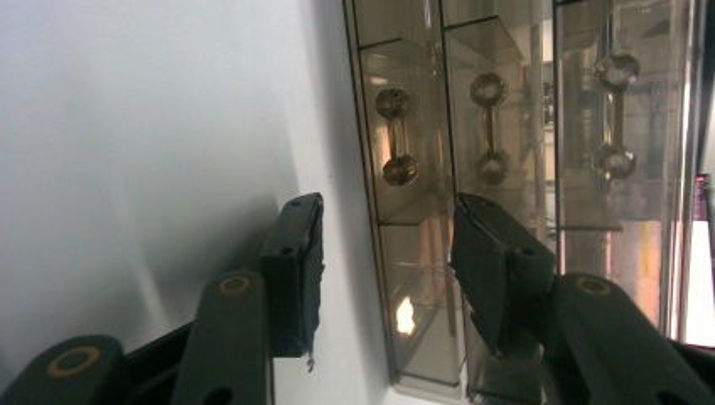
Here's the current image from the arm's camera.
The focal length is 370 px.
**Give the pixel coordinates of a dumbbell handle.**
<397, 137>

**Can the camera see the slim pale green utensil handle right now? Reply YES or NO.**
NO

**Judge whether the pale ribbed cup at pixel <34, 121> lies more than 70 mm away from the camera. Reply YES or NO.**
I can't see the pale ribbed cup here.

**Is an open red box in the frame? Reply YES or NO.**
NO

